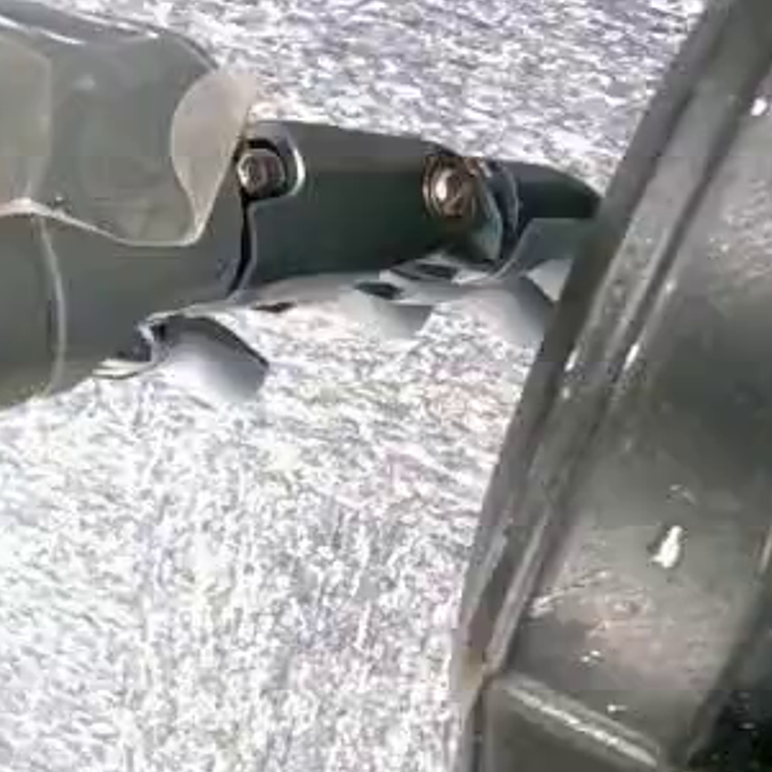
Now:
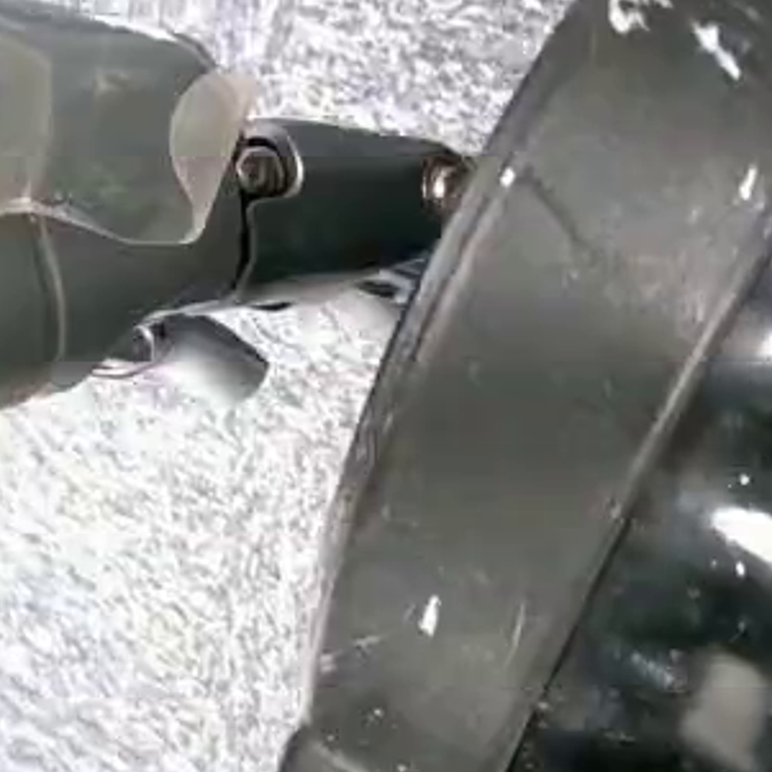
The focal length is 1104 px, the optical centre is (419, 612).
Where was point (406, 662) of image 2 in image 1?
[634, 596]
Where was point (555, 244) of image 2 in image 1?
out of view
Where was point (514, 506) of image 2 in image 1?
[761, 431]
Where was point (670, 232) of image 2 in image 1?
out of view
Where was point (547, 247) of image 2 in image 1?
out of view
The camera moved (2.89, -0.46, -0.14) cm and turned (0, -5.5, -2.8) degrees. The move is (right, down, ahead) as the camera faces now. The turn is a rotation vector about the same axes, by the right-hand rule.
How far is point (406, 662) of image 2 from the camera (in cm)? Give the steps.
In image 1: (634, 596)
Lens distortion: small
Without the rotation = (634, 596) rotated by (0, 5.5, 2.8) degrees = (747, 609)
Shift in x = 747 − 406 = 341 px
Pixels from centre = 747 − 419 = 328 px
Depth = (focal length × move right − pixels from centre × move ahead) ÷ shift = (1104 × 2.89 − 328 × (-0.14)) ÷ 341 = (3190.56 − (-45.92)) ÷ 341 = 3236.48 ÷ 341 = 9.5 cm
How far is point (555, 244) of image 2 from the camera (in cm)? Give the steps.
In image 1: out of view, so can't triangulate
Depth ≈ 8.1 cm
